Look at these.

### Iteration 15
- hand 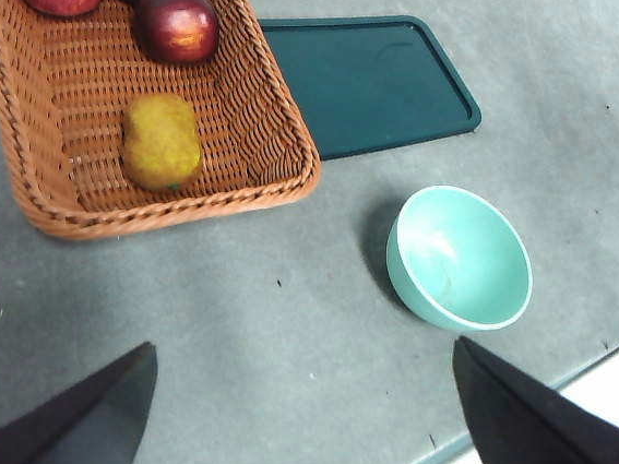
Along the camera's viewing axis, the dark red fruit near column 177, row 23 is 14.9 inches out.
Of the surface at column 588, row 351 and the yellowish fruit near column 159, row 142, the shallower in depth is the yellowish fruit near column 159, row 142.
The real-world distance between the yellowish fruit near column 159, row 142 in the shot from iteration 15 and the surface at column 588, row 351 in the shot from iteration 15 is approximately 16.4 inches.
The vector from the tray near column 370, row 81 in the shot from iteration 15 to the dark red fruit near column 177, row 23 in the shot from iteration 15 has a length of 8.5 inches.

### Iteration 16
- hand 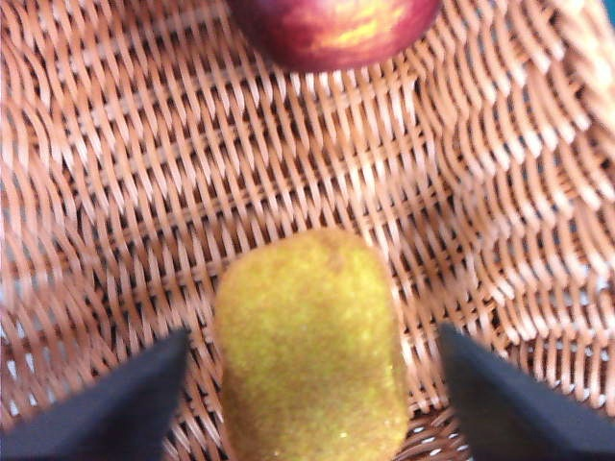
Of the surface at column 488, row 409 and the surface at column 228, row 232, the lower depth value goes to the surface at column 488, row 409.
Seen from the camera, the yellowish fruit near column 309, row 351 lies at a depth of 4.2 inches.
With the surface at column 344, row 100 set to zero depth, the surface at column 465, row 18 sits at -1.0 inches.

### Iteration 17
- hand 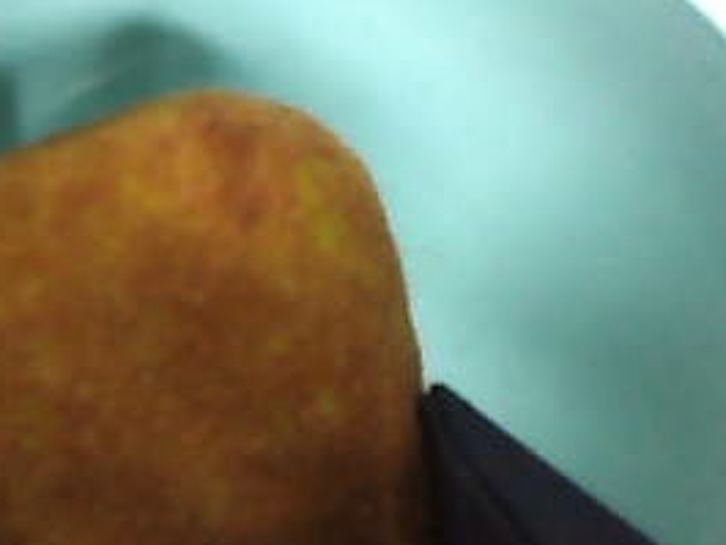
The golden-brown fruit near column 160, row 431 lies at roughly 4.0 inches from the camera.
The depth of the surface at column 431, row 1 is 5.9 inches.
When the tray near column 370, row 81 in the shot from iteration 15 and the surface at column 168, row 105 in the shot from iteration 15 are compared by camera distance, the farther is the tray near column 370, row 81 in the shot from iteration 15.
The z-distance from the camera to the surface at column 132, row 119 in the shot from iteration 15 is 13.1 inches.
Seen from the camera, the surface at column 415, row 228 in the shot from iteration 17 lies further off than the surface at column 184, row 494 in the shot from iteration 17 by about 2.7 inches.
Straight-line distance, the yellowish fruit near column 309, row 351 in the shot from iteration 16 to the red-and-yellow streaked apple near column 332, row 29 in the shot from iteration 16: 3.4 inches.
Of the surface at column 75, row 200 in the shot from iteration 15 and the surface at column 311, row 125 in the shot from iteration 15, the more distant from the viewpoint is the surface at column 311, row 125 in the shot from iteration 15.
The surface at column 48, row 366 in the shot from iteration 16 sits 5.6 inches from the camera.
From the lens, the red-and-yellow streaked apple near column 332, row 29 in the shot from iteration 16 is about 4.8 inches away.
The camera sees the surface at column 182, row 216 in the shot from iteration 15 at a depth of 12.2 inches.
